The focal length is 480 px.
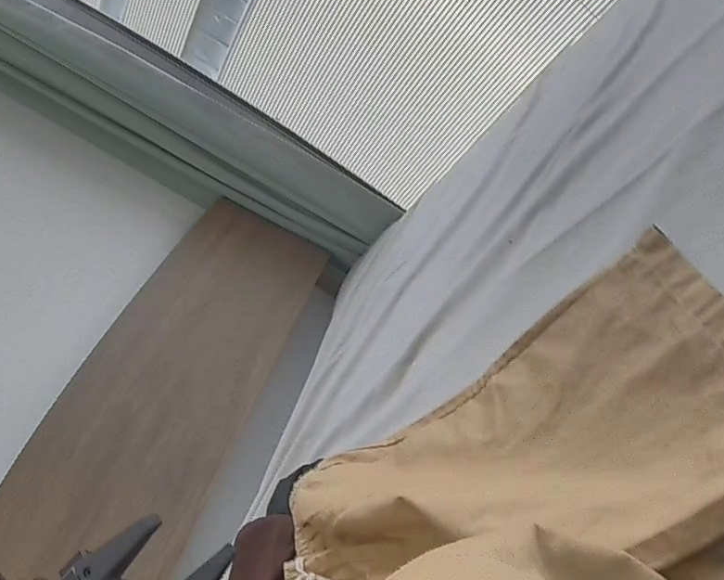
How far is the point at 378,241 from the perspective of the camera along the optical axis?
4.621ft

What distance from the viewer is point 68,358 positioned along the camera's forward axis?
1040 millimetres

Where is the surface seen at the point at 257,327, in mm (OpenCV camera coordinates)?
(-280, 97, 1270)

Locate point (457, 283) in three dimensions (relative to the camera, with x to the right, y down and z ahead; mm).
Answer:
(132, -10, 659)

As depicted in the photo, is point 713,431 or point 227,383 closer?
point 713,431

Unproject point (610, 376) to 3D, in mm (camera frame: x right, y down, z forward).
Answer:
(170, 56, 299)

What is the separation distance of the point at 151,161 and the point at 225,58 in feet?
1.282

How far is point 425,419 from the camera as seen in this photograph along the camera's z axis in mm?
503

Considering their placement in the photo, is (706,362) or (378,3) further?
(378,3)

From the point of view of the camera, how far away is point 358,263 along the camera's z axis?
1.485 m

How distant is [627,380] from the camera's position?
0.284 metres

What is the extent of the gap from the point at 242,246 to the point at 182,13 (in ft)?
2.242

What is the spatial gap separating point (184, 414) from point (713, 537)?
3.529 ft

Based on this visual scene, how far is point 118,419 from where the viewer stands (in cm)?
98.3

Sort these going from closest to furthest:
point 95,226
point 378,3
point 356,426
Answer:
point 356,426 < point 378,3 < point 95,226

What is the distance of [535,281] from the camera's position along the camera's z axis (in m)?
0.474

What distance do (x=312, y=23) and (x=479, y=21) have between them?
0.409 m

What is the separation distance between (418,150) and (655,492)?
3.928ft

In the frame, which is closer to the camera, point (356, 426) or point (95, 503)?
point (356, 426)

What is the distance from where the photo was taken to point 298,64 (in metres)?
1.228

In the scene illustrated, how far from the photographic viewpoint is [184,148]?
1.349m

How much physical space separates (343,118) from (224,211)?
45.9cm

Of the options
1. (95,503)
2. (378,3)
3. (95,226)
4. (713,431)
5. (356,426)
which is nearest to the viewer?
(713,431)
